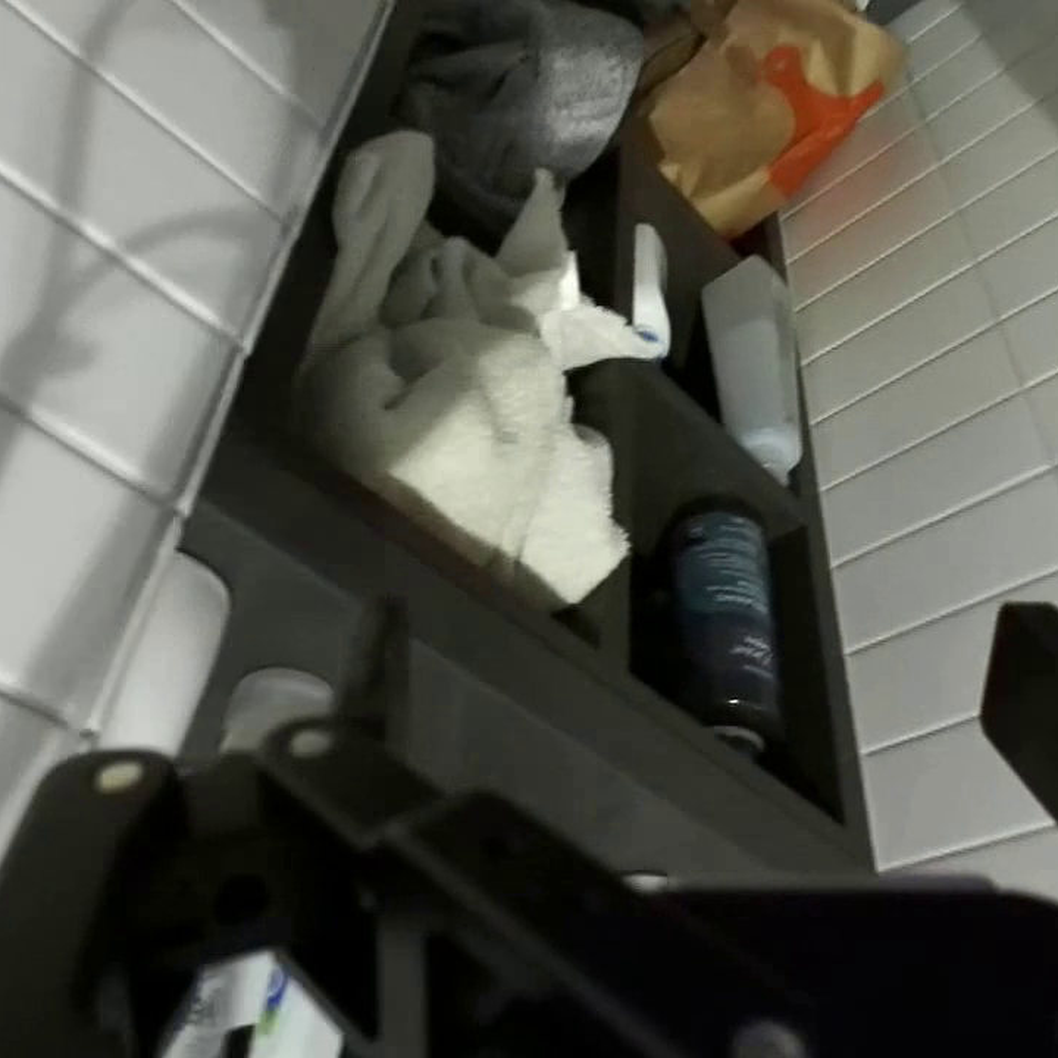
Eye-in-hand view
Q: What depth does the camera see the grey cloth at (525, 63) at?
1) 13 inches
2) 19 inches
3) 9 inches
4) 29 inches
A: 4
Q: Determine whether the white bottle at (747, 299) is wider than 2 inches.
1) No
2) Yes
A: 2
